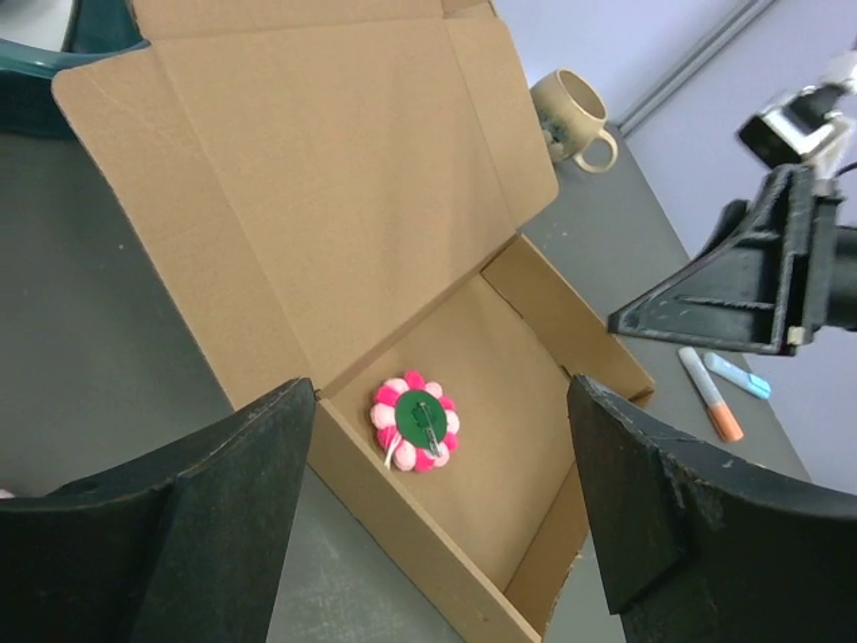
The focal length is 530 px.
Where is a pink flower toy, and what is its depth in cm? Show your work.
Location: (415, 418)
Endpoints: (401, 378), (430, 470)
Size in the image = √((430 − 401)² + (470 − 378)²) = 96 px
Real size ≈ 6.7 cm
Depth = focal length × real size ÷ size in the image = 530 × 6.7 ÷ 96 = 37.0 cm
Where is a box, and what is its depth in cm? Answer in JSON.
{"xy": [328, 168], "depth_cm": 30.1}
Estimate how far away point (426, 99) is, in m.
0.368
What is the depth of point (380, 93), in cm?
33.9
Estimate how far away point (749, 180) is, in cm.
78.7
